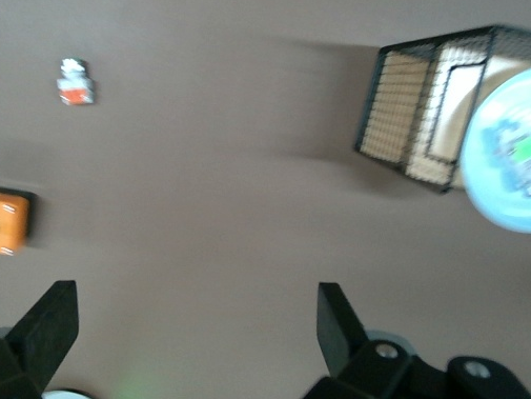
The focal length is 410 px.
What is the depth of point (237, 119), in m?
0.612
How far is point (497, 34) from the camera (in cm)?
34.9
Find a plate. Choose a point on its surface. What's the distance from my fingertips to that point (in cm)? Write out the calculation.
Where the fingertips would meet: at (197, 305), depth ≈ 16.4 cm
Plate: at (508, 156), depth ≈ 43.8 cm
Forward = object depth - fingertip depth = 43.8 - 16.4 = 27.4 cm
Right of the fingertips ≈ 32.0 cm
Down from the fingertips ≈ -5.6 cm
Distance = sqrt(forward^2 + right^2 + down^2) = sqrt(27.4^2 + 32.0^2 + (-5.6)^2) = 42.5 cm
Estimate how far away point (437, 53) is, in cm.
44.8
